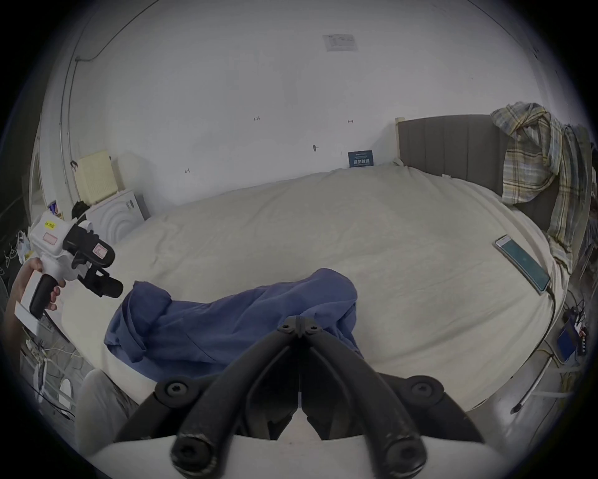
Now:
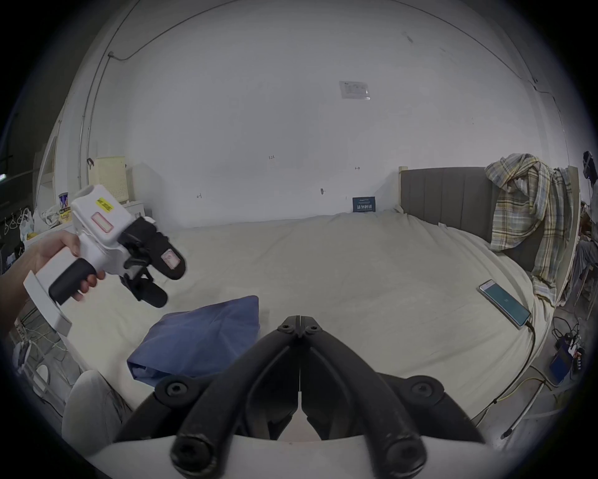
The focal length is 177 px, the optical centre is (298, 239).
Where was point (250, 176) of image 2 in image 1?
[236, 141]
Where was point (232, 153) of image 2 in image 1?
[215, 121]
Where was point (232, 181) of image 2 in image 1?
[219, 150]
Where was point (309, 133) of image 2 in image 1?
[295, 89]
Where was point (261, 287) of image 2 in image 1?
[248, 252]
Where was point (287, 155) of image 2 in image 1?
[273, 115]
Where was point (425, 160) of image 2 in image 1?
[423, 112]
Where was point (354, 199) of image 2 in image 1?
[350, 154]
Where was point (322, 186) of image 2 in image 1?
[314, 142]
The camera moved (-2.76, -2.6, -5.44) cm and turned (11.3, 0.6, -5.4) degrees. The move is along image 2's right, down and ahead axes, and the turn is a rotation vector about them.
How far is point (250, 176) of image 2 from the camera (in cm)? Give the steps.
Same point in image 1: (236, 141)
Lens distortion: too large to triangulate
Depth by eye ≈ 121.3 cm
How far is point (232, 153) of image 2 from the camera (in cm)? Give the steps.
Same point in image 1: (215, 121)
Lens distortion: too large to triangulate
Depth by eye ≈ 116.4 cm
